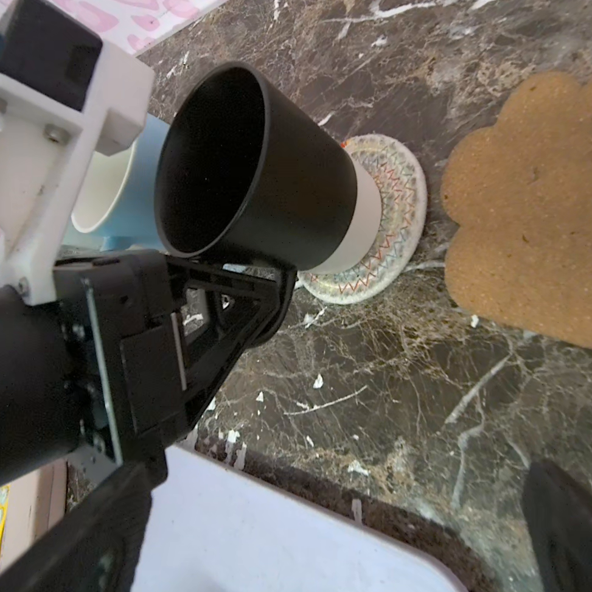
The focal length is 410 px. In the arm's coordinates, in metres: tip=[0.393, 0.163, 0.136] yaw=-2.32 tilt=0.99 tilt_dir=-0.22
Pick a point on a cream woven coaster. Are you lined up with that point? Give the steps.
Cream woven coaster: at (390, 214)
Going straight down, the gripper lands at: (496, 443)
Gap right in the picture ≈ -0.043 m
Gap up in the picture ≈ 0.115 m
Picture right, in the arm's axes = (cos(yaw), sin(yaw)) = (cos(-2.32), sin(-2.32)) = (-0.681, -0.732)
Picture up, in the arm's axes = (-sin(yaw), cos(yaw)) = (0.732, -0.681)
Move = gap right × picture right + gap up × picture up = -0.043 × (-0.681, -0.732) + 0.115 × (0.732, -0.681) = (0.113, -0.047) m
Goal = tip + move = (0.393, 0.163) + (0.113, -0.047) = (0.506, 0.116) m
Length of the move = √(0.113² + (-0.047)²) = 0.122 m
Lined up (within 0.02 m)? 0.122 ≥ 0.02, so no
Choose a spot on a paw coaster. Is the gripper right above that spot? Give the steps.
Paw coaster: at (581, 201)
Going straight down, the gripper lands at: (496, 443)
Gap right in the picture ≈ 0.052 m
Gap up in the picture ≈ 0.096 m
Picture right, in the arm's axes = (cos(yaw), sin(yaw)) = (cos(-2.32), sin(-2.32)) = (-0.681, -0.732)
Picture up, in the arm's axes = (-sin(yaw), cos(yaw)) = (0.732, -0.681)
Move = gap right × picture right + gap up × picture up = 0.052 × (-0.681, -0.732) + 0.096 × (0.732, -0.681) = (0.035, -0.103) m
Goal = tip + move = (0.393, 0.163) + (0.035, -0.103) = (0.428, 0.060) m
Length of the move = √(0.035² + (-0.103)²) = 0.109 m
Lined up (within 0.02 m)? 0.109 ≥ 0.02, so no
